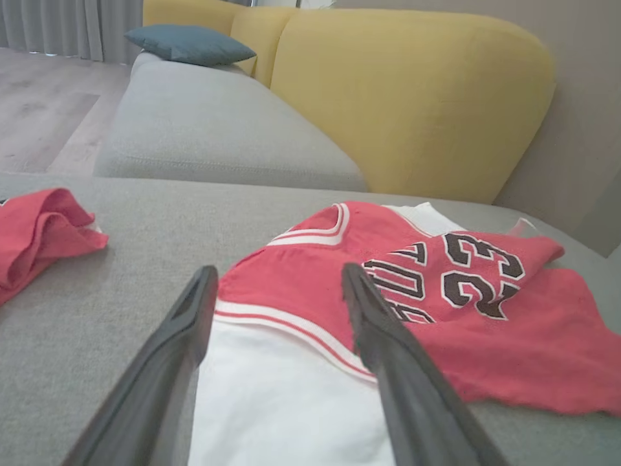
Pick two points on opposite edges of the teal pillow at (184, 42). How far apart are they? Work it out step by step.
Physical size ≈ 65.7 cm
Opposite edges: (125, 33), (256, 55)
Apparent size = sqrt((256 - 125)^2 + (55 - 33)^2) = 133 px
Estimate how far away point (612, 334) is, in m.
0.289
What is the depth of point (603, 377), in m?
0.244
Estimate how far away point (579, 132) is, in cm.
63.0
